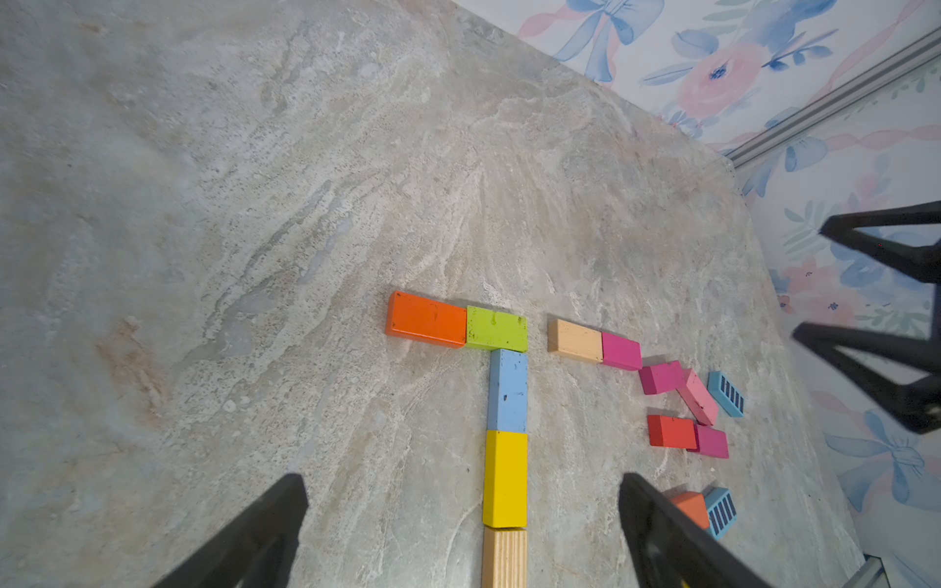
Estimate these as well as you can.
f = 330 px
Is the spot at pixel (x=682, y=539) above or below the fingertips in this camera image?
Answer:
below
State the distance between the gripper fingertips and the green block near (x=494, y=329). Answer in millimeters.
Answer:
about 182 millimeters
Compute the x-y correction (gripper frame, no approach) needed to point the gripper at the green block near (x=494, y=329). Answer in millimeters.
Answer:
right: 26 millimeters and down: 56 millimeters
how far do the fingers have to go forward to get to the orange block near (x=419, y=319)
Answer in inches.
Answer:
about 5.9 inches
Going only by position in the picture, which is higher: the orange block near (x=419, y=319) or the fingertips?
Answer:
the orange block near (x=419, y=319)
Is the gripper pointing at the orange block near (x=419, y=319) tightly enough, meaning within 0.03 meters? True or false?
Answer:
false
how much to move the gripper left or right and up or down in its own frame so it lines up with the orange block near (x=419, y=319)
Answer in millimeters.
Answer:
left: 32 millimeters and down: 35 millimeters
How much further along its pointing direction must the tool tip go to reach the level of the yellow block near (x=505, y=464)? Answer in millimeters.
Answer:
about 105 millimeters
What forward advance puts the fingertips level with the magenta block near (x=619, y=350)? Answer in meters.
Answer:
about 0.218 meters
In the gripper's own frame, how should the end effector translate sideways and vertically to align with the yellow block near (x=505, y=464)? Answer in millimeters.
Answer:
right: 31 millimeters and down: 125 millimeters
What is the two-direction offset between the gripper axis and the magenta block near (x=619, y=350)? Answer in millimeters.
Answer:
right: 161 millimeters and down: 109 millimeters
